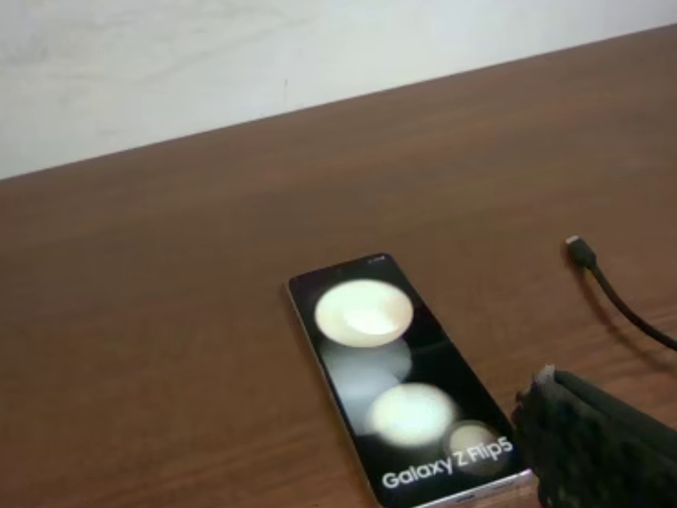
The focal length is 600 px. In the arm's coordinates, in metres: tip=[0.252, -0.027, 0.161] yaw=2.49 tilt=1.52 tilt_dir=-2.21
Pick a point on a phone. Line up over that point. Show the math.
Phone: at (408, 382)
Going straight down, the gripper lands: below the picture
Offset right in the picture ~ 0.045 m
Offset up in the picture ~ 0.147 m
Picture right, in the arm's axes = (cos(yaw), sin(yaw)) = (cos(2.49), sin(2.49)) = (-0.795, 0.606)
Picture up, in the arm's axes = (-sin(yaw), cos(yaw)) = (-0.606, -0.795)
Move = offset right * picture right + offset up * picture up = 0.045 * (-0.795, 0.606) + 0.147 * (-0.606, -0.795) = (-0.125, -0.090) m
Goal = tip + move = (0.252, -0.027) + (-0.125, -0.090) = (0.127, -0.117) m
Distance to move = sqrt((-0.125)**2 + (-0.090)**2) = 0.154 m
Lined up before the move (within 0.02 m)? 0.154 >= 0.02, so no
